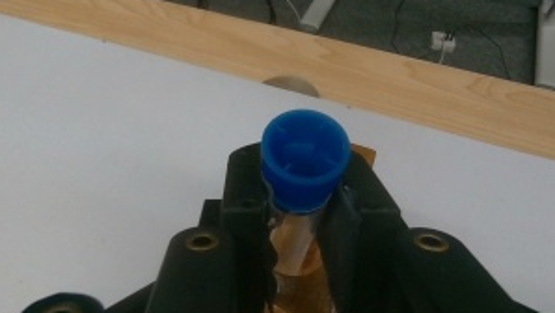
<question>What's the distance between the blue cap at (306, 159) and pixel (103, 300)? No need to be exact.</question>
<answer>About 15 centimeters, straight-line.</answer>
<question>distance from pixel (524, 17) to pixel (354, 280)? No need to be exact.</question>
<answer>I get 173 centimeters.</answer>
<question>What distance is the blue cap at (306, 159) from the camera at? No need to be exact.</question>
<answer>Depth: 9 centimeters.</answer>
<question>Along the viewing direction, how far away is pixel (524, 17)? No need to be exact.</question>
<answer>The depth is 149 centimeters.</answer>
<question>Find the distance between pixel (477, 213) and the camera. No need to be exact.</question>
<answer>24 centimeters or so.</answer>
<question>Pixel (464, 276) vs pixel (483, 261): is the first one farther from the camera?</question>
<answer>no</answer>
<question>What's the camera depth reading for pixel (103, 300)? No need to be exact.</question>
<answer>19 centimeters.</answer>
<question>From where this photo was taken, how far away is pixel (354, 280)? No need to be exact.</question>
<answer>It's about 8 centimeters away.</answer>
